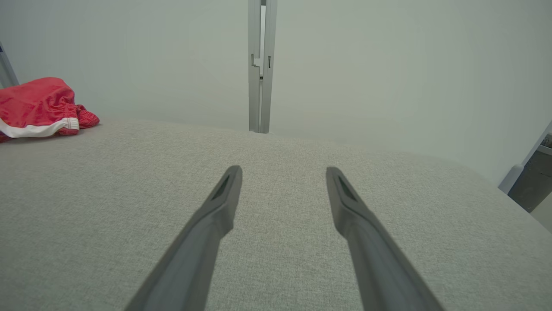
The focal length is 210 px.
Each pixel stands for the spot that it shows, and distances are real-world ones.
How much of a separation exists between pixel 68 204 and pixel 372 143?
0.80 meters

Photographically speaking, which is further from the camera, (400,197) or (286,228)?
(400,197)

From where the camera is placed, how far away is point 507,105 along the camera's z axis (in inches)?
25.52

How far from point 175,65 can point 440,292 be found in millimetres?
836

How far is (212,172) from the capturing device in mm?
323

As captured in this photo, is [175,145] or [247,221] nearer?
[247,221]

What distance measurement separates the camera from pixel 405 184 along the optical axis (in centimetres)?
34.4

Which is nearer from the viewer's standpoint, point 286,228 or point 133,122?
point 286,228

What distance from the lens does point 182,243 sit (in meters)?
0.07

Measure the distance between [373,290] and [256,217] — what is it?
0.21 m

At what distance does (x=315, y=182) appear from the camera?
1.049 ft

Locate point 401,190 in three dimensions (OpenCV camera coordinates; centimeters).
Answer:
(19.3, 5.4, 32.5)

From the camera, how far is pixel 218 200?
0.276 feet

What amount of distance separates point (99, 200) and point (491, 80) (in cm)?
99.6

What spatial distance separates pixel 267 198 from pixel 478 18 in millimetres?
765

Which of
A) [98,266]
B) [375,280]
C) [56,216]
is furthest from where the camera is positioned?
[56,216]

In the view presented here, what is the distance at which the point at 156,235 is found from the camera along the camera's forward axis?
22.6 cm

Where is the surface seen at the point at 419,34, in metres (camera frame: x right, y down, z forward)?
(0.408, -0.344, 0.587)

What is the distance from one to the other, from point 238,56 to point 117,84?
1.559 ft

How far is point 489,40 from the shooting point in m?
0.57

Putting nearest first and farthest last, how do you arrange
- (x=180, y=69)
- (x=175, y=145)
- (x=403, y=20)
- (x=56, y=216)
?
(x=56, y=216)
(x=175, y=145)
(x=403, y=20)
(x=180, y=69)

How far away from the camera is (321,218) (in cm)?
26.1

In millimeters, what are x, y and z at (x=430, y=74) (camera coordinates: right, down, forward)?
(472, -249, 633)
